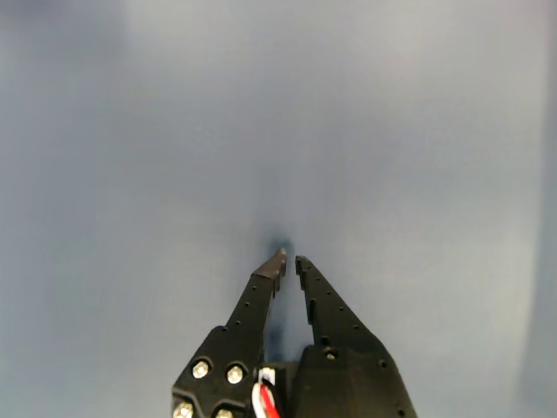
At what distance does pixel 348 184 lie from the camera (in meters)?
0.15

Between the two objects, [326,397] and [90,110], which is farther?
[90,110]

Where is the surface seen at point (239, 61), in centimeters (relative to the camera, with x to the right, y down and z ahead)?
(-2.4, -9.2, 15.1)

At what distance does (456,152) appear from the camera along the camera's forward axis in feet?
0.51

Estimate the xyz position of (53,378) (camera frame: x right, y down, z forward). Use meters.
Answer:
(-0.147, 0.111, 0.159)

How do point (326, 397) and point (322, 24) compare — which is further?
point (322, 24)

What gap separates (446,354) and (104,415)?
22.9cm

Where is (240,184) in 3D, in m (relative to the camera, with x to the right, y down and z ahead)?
(-0.024, -0.015, 0.154)

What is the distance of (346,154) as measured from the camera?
0.15 m

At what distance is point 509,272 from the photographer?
15.9 cm

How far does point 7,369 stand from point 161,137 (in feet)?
0.61

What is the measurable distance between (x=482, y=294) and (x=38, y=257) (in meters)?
0.29

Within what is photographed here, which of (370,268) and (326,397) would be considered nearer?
(326,397)

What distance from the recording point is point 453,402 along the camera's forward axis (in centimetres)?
16.3

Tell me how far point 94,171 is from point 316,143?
141 mm

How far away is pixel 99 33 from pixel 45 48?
37 millimetres

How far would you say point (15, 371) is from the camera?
0.16m

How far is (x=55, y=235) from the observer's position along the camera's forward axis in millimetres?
155

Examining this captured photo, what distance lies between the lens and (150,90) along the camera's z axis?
0.15m

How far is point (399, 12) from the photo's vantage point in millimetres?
150

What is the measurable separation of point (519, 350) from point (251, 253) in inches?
7.55
